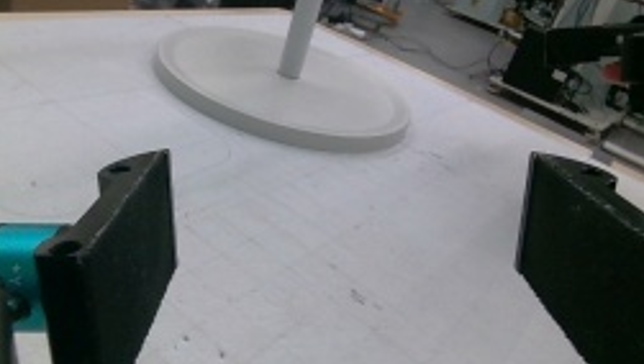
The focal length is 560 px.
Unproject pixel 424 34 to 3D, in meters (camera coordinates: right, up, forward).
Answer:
(0.693, 1.005, 3.797)

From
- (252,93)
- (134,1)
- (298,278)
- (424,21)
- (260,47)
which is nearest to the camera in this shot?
(298,278)

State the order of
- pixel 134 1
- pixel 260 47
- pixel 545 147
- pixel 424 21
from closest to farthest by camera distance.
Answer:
pixel 260 47
pixel 545 147
pixel 134 1
pixel 424 21

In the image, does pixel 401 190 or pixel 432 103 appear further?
pixel 432 103

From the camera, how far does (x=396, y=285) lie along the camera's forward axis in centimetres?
26.8

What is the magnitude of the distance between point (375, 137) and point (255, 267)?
0.173 metres

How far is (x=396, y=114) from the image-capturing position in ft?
1.461

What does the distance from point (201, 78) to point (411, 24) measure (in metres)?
3.760

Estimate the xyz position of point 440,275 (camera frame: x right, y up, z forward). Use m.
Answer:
(0.059, -0.047, 0.287)

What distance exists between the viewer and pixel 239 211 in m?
0.281

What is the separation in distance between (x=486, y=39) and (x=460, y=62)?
2.901ft

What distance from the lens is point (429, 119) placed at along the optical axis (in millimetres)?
496

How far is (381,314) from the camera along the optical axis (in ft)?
0.809

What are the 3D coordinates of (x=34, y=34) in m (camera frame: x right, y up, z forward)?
(-0.212, 0.109, 0.397)

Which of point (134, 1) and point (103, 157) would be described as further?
point (134, 1)

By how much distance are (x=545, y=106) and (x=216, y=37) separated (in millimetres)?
2828

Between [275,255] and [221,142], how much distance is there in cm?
10.6

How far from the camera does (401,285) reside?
0.885 ft

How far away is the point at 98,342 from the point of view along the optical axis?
6.9cm

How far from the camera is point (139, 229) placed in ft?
0.278

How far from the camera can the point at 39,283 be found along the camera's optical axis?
0.217ft

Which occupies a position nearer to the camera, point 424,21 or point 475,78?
point 475,78

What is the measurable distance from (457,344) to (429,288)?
0.116ft
